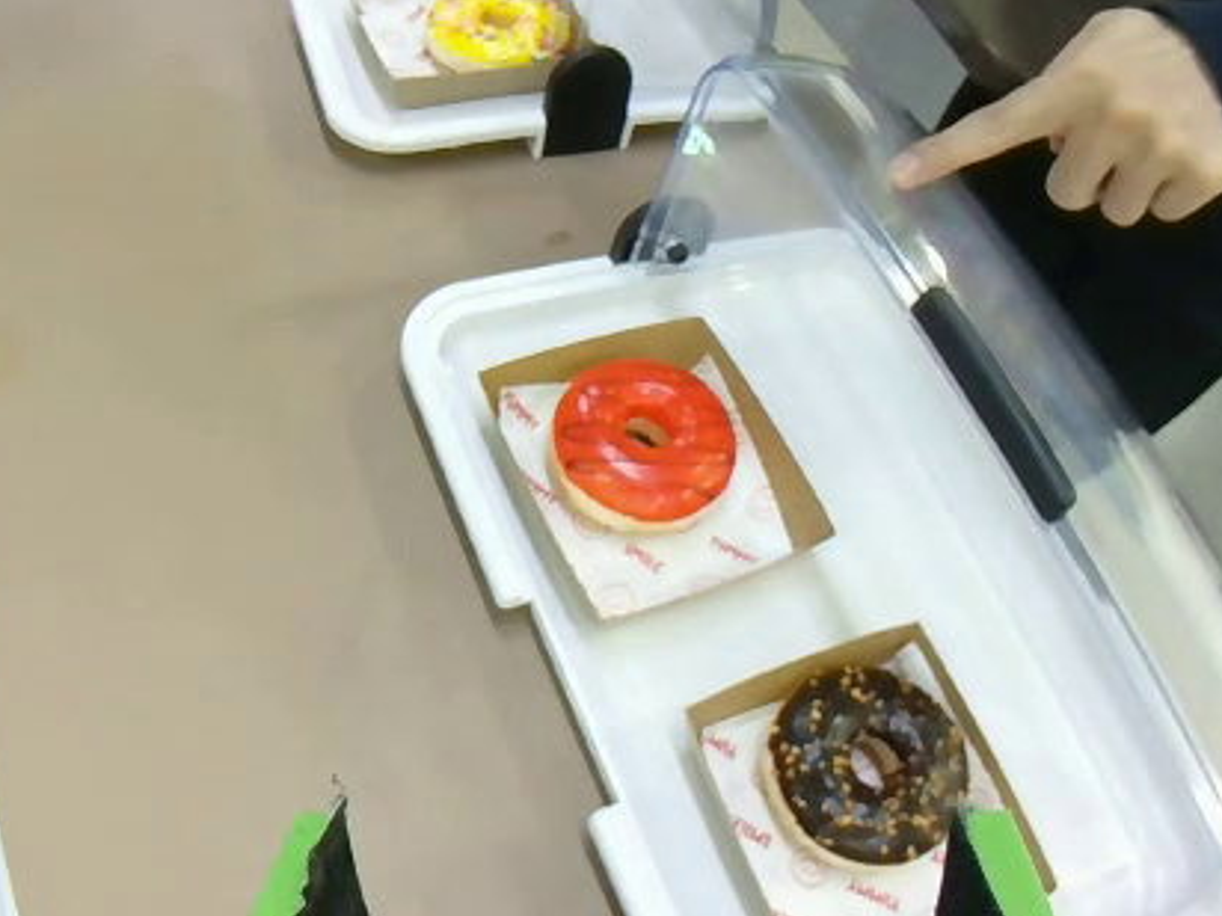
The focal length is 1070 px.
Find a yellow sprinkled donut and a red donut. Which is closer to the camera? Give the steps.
Yellow sprinkled donut: pixel (484, 25), depth ≈ 65.0 cm
Red donut: pixel (642, 431), depth ≈ 51.0 cm
Compare the depths: 51.0 < 65.0
Closer to the camera: red donut
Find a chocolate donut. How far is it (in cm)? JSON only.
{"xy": [867, 778], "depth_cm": 44.8}
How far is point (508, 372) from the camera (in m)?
0.517
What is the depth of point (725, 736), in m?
0.457
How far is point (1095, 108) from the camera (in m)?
0.365
